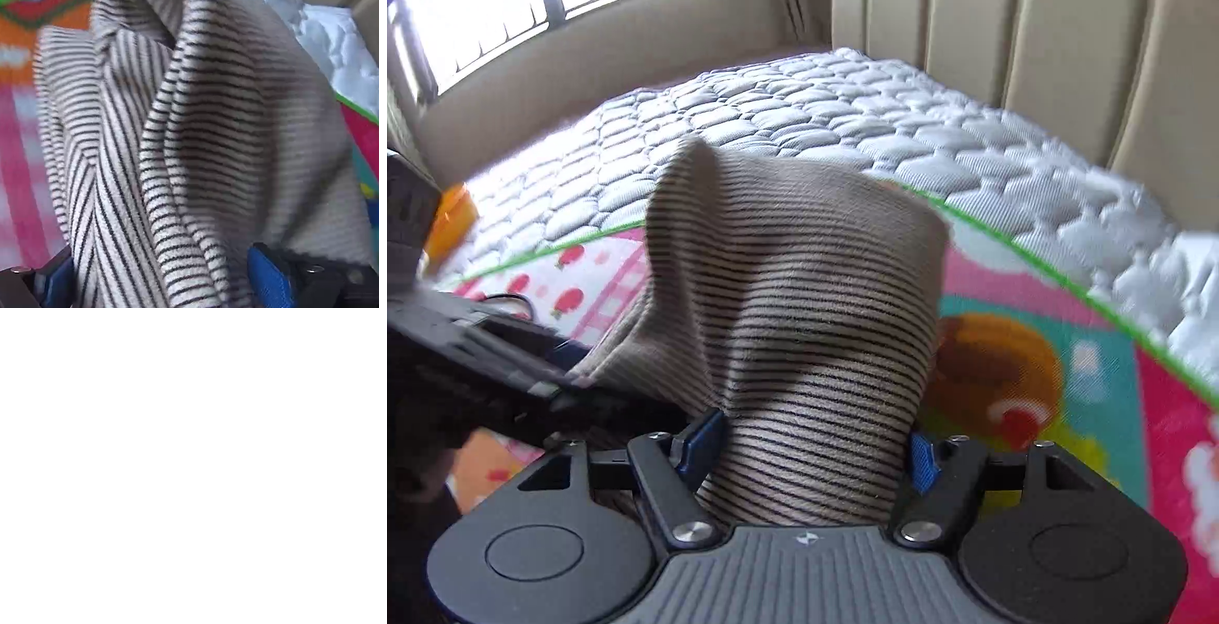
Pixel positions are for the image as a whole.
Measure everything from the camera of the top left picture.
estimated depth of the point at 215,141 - 13 cm
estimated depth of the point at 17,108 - 18 cm
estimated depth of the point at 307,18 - 50 cm
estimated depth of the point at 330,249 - 15 cm
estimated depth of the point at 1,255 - 14 cm
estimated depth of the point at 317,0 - 53 cm
